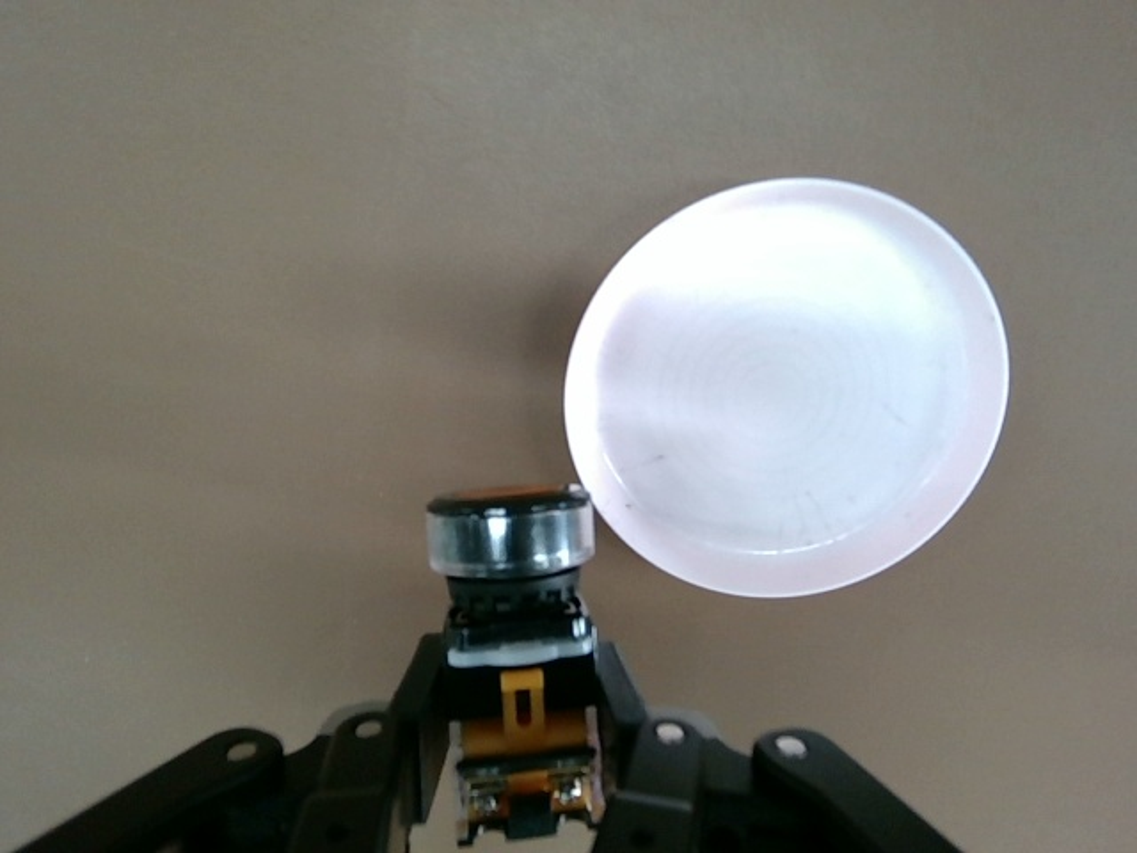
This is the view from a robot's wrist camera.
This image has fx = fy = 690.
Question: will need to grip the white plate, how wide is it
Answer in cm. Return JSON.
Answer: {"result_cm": 18.6}

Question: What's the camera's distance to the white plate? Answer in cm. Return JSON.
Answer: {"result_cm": 30.5}

